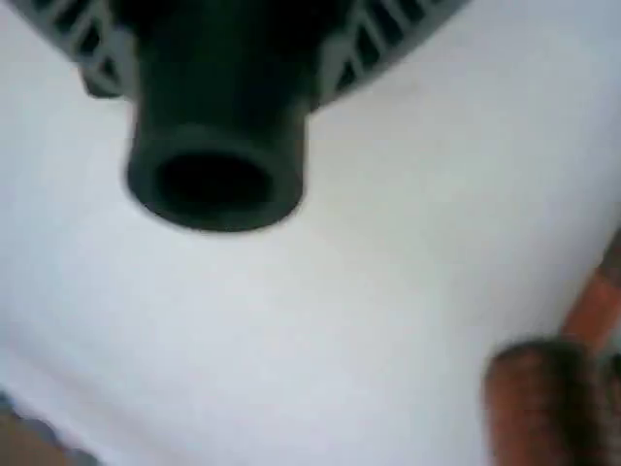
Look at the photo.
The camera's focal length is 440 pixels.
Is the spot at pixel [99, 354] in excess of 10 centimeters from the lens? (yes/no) Yes.
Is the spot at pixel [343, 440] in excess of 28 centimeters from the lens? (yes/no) No.
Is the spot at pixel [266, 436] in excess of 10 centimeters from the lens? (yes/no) Yes.
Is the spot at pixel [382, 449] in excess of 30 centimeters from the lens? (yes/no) No.
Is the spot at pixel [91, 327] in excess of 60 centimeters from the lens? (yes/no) No.
